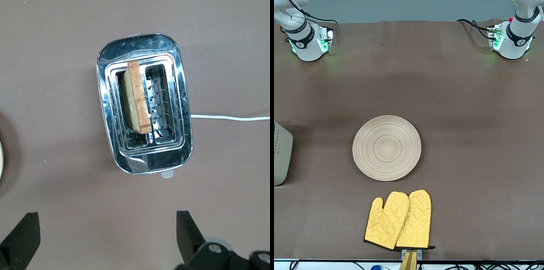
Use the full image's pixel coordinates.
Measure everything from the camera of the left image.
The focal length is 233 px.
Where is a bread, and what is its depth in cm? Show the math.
Pixel: (135, 96)
Endpoints: (127, 65), (141, 134)
Span in pixels = sqrt((141 - 127)^2 + (134 - 65)^2) = 70 px
Real span: about 10.4 cm
Depth = focal length * real span / span in pixels = 233 * 10.4 / 70 = 34.6 cm
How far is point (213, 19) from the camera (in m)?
0.559
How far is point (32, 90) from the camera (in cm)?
59.3
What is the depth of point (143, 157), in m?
0.424
